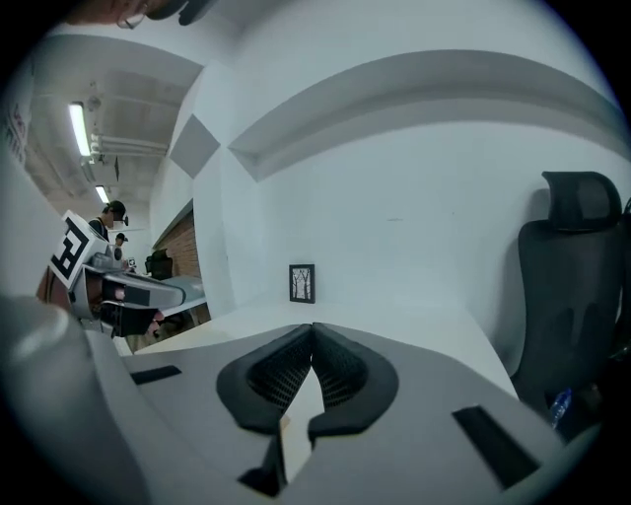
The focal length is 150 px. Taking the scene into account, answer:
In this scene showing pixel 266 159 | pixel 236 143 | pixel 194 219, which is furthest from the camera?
pixel 194 219

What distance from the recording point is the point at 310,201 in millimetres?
555

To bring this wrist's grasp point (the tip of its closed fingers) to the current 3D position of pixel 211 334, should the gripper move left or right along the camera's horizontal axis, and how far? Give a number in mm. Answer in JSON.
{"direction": "left", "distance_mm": 309}

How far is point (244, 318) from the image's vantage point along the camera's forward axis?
1.581 ft

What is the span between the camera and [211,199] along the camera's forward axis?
23.17 inches

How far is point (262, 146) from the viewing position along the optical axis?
0.613 metres

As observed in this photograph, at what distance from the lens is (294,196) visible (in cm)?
58.7

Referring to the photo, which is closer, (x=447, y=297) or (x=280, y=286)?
(x=447, y=297)

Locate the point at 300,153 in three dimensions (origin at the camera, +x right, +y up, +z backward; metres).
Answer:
(-0.056, 0.395, -0.548)

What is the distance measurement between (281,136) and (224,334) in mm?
796

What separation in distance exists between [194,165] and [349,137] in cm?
81.4

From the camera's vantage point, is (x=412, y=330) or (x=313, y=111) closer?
(x=412, y=330)

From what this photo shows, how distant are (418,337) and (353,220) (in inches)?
15.11

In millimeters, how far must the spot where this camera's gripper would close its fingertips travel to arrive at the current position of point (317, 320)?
376

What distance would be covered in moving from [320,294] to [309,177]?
461mm

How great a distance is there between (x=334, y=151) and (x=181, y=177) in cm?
142.1

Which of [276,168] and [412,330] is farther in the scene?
[276,168]

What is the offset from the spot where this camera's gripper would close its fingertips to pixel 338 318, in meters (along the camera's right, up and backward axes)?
(0.084, -0.158, -0.333)

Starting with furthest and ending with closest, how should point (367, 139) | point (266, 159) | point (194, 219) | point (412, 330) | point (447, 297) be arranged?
point (194, 219) → point (266, 159) → point (367, 139) → point (447, 297) → point (412, 330)

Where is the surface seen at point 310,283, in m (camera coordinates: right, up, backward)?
(-0.015, -0.129, -0.572)

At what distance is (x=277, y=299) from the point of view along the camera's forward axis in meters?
0.632

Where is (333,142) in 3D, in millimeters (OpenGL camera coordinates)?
(72, 392, -474)

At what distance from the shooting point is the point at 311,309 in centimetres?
51.8

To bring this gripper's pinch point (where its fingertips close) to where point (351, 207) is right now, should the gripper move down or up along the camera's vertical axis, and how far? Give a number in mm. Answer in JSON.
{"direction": "up", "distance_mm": 195}

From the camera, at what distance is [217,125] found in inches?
19.21

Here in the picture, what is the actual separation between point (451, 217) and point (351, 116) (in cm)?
47.1

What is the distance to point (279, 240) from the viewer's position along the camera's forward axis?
65.3 centimetres
